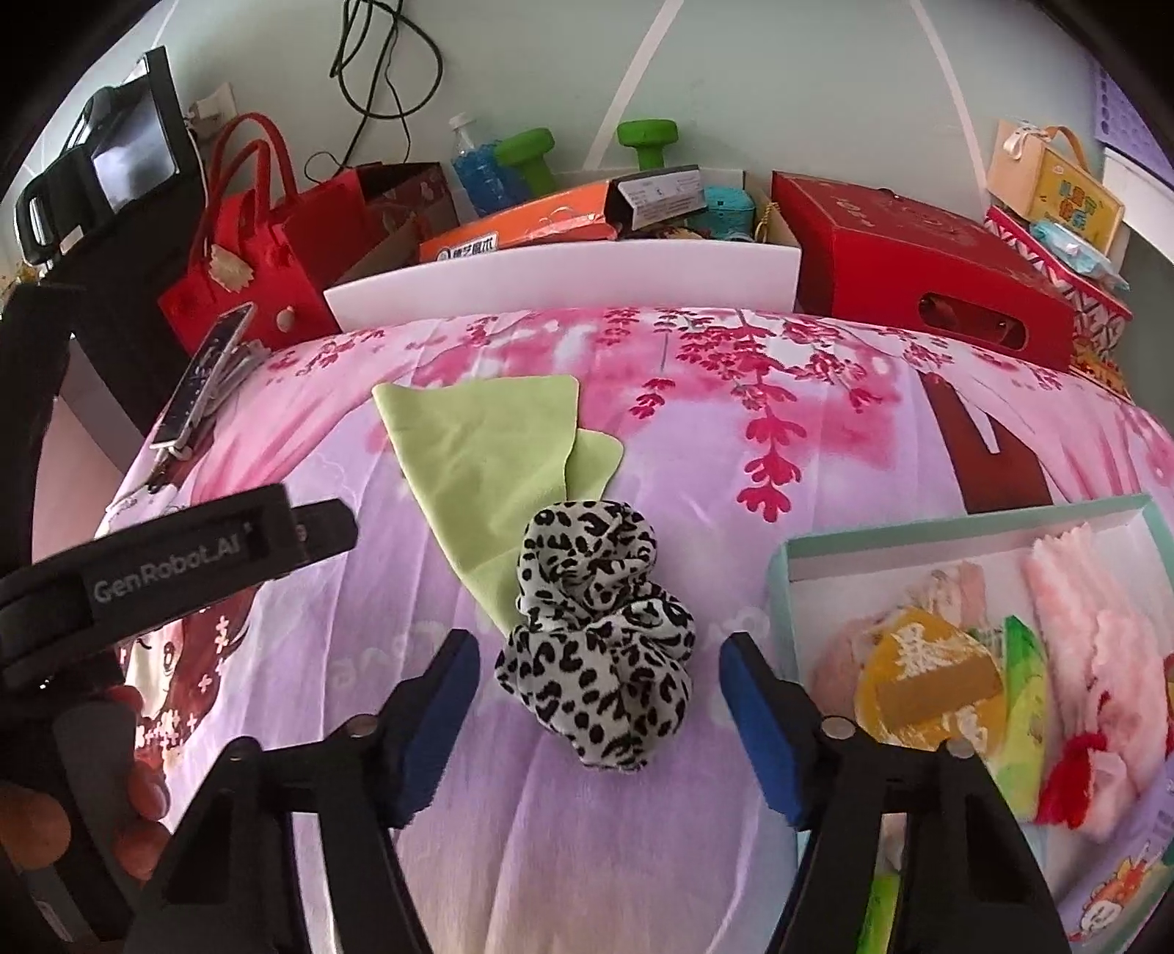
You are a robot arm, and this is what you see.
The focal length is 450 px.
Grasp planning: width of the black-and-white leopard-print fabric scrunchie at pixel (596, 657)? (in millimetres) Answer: 55 mm
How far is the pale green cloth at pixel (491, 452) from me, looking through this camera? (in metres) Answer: 0.217 m
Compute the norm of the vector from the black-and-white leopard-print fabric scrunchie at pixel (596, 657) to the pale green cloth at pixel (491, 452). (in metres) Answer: 0.137 m
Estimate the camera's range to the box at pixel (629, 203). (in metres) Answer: 0.261 m
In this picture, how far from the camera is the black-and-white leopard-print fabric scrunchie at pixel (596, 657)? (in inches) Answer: 4.3 in
